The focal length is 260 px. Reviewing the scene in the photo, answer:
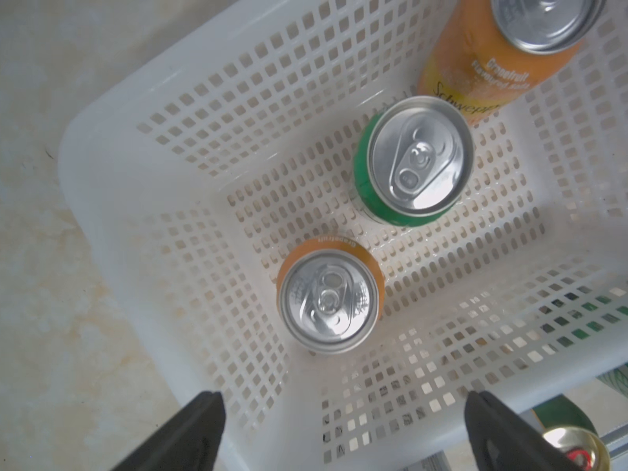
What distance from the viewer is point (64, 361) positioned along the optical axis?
296 millimetres

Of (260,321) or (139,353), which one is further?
(139,353)

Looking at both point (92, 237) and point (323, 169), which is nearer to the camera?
point (92, 237)

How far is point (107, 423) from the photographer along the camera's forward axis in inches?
11.75

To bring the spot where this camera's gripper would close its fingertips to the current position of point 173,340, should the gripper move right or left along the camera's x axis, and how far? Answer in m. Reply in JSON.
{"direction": "left", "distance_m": 0.094}

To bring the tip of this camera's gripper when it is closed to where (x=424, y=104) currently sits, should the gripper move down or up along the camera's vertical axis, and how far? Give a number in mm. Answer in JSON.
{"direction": "up", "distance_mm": 114}

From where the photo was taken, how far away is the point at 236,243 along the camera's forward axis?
25.6cm

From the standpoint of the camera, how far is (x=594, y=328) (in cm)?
15.6

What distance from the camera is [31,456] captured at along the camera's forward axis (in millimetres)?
312

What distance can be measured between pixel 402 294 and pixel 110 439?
349 mm

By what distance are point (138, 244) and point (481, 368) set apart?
242 millimetres

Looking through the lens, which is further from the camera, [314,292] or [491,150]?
[491,150]

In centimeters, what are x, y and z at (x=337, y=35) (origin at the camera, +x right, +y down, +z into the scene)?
(1.6, -11.8, 17.1)

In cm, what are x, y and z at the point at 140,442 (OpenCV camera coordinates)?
(-18.9, 21.3, 29.7)

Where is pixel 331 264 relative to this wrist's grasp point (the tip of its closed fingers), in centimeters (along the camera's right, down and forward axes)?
(0.1, -4.0, 4.6)

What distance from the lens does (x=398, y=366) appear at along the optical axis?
0.215 metres

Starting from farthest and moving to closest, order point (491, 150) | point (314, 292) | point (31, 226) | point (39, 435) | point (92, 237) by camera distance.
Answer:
1. point (39, 435)
2. point (31, 226)
3. point (491, 150)
4. point (92, 237)
5. point (314, 292)

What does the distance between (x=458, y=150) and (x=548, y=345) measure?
14.2 centimetres

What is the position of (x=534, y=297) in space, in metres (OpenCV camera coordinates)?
(0.177, 0.046, 0.194)

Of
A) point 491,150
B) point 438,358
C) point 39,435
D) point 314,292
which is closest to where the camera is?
point 314,292

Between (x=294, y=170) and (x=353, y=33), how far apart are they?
0.108 m

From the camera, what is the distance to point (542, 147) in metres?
0.207

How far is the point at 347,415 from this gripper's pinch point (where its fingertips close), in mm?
139

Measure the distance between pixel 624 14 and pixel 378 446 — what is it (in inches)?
11.02

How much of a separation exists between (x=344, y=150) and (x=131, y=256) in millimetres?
177

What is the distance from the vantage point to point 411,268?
0.805 feet

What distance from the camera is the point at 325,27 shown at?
16.3 centimetres
